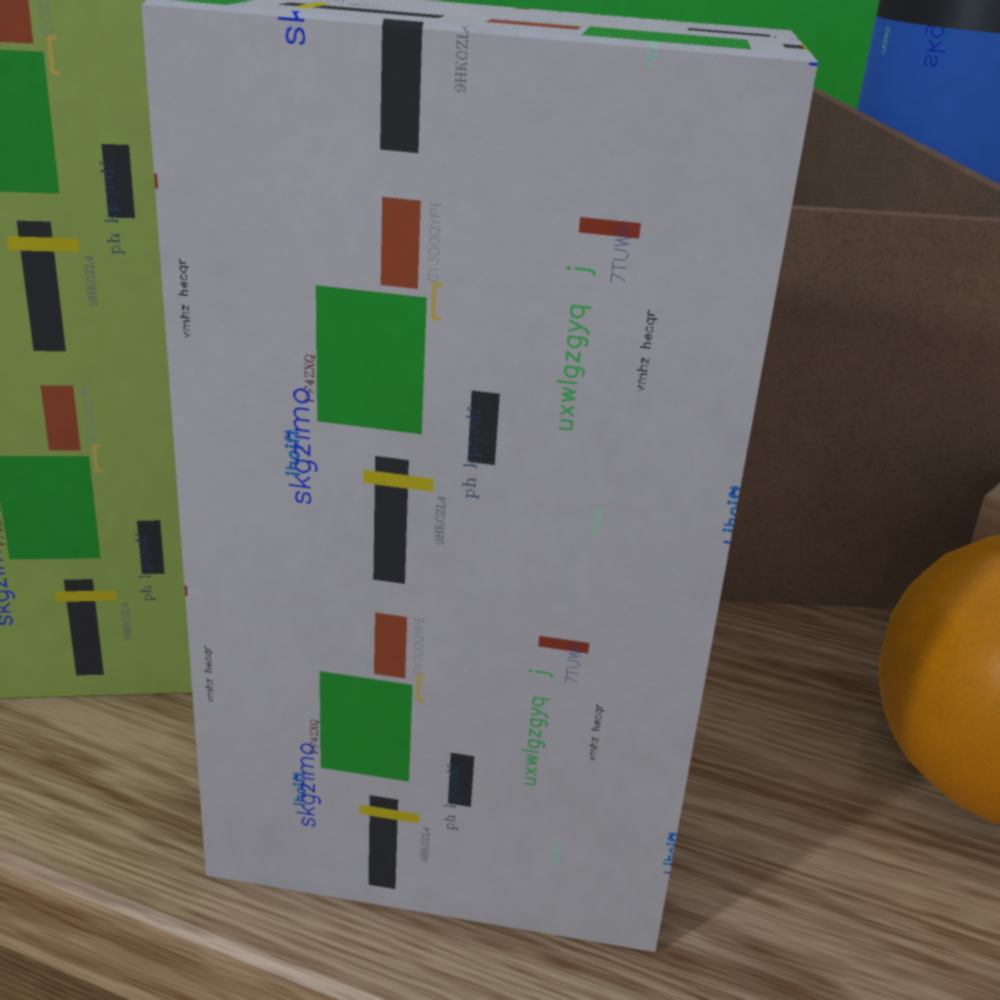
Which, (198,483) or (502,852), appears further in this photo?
(502,852)

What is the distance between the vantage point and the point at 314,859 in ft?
0.76

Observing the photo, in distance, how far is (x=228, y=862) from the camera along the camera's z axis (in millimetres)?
234

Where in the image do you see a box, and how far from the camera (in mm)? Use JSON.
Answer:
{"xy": [461, 431], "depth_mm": 182}

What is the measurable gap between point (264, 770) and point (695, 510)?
3.97 inches

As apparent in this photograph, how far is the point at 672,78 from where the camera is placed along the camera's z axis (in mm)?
154

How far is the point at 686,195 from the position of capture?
0.16 m

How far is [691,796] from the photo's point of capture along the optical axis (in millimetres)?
270

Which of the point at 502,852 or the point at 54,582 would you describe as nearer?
the point at 502,852

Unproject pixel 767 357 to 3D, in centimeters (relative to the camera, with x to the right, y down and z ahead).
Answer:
(7.4, -3.9, 31.2)

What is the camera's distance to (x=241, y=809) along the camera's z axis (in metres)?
0.23

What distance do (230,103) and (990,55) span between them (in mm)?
359

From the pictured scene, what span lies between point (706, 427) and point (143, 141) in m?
0.13

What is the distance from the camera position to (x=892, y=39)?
448 mm

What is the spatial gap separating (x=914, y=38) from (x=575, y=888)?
1.194 feet

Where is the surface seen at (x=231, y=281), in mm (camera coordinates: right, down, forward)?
(-42, -34, 177)

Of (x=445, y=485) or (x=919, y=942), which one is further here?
(x=919, y=942)

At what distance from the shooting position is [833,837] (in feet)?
0.85
